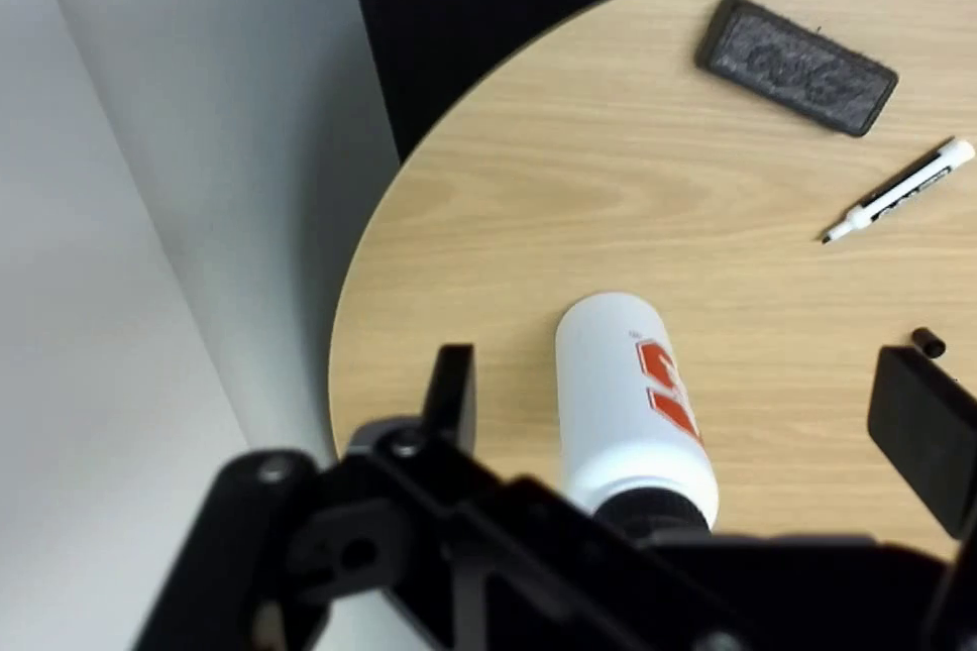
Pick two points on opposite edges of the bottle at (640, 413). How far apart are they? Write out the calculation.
Real span ≈ 8.6 cm
Edges: (558, 418), (692, 411)
Span in pixels = √((692 − 558)² + (418 − 411)²) = 134 px
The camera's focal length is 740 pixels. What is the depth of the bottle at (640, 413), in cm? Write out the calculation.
Distance = focal length × real span ÷ span in pixels = 740 × 8.6 ÷ 134 = 47.5 cm
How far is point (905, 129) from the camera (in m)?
0.530
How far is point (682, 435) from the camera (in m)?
0.430
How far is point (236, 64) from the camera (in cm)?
59.8
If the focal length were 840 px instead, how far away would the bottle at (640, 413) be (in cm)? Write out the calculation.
Distance = focal length × real span ÷ span in pixels = 840 × 8.6 ÷ 134 = 53.9 cm
